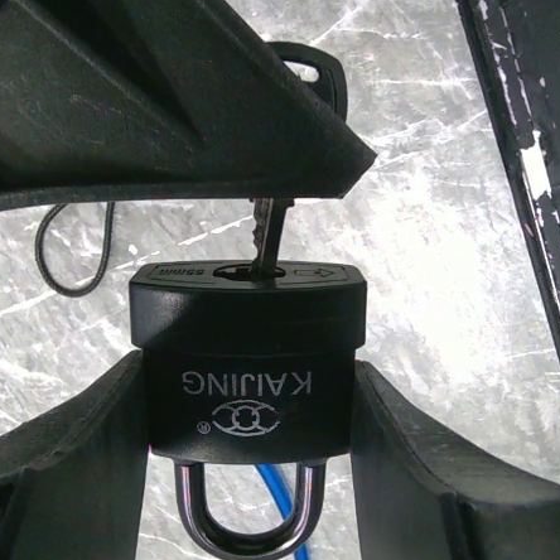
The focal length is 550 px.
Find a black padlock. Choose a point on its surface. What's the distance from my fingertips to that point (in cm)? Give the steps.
Where the fingertips would meet: pixel (258, 368), depth ≈ 14.9 cm
Black padlock: pixel (250, 342), depth ≈ 12.5 cm
Ahead = object depth - fingertip depth = 12.5 - 14.9 = -2.4 cm
Right of the fingertips ≈ -0.1 cm
Down from the fingertips ≈ -0.9 cm
Distance = √(ahead² + right² + down²) = √((-2.4)² + (-0.1)² + (-0.9)²) = 2.6 cm
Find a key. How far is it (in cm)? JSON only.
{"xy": [269, 207], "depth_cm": 12.8}
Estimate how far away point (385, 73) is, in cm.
31.6
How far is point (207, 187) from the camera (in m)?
0.117
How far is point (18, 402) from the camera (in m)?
0.487
